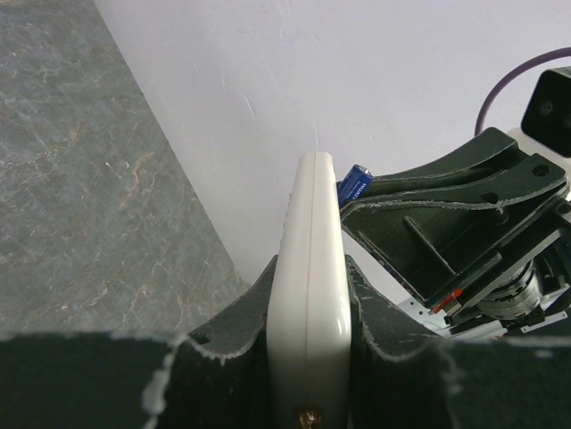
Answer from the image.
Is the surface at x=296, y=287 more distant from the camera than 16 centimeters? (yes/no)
No

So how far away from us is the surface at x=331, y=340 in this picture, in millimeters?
Approximately 74 millimeters

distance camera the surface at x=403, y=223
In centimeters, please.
Approximately 18.2 centimeters

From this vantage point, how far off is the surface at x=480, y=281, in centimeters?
Approximately 20.2 centimeters

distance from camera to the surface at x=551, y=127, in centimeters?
Approximately 21.3 centimeters

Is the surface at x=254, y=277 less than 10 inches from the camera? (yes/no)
No

